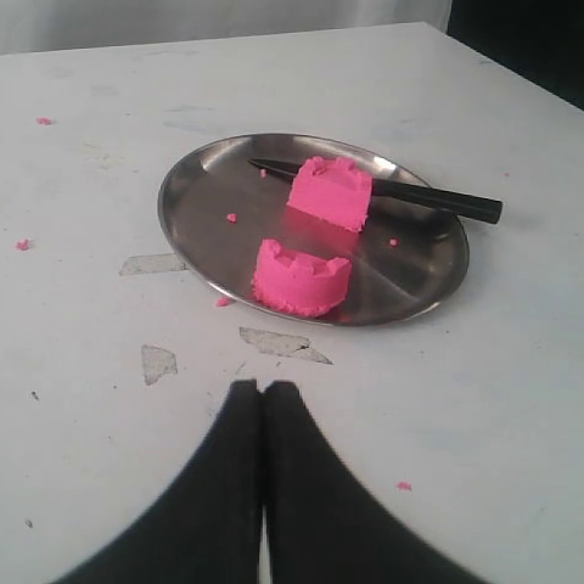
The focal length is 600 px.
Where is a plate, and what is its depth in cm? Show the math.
Location: (409, 256)
Edge pixels: (158, 206), (467, 252)
Span in the image = √((467 − 158)² + (252 − 206)²) = 312 px
Physical span ≈ 25.4 cm
Depth = focal length × physical span / span in the image = 600 × 25.4 / 312 = 48.8 cm
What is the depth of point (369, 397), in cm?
38.2
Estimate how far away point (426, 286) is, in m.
0.465
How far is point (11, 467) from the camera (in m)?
0.312
